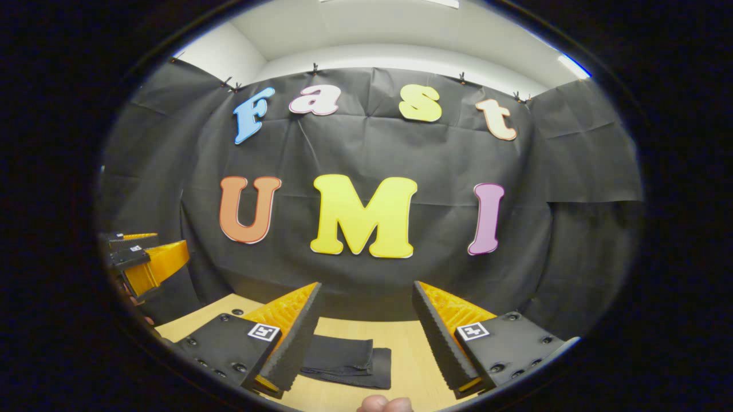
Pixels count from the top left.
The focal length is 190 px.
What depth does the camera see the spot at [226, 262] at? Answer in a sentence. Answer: The camera is 562 millimeters from the spot at [226, 262].
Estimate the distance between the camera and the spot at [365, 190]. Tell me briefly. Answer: 587 millimeters or so.
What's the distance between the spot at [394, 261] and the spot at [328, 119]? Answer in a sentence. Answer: It comes to 625 millimeters.
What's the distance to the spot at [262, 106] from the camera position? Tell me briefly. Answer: Roughly 598 millimeters.
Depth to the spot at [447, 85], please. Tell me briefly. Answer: 653 millimeters.
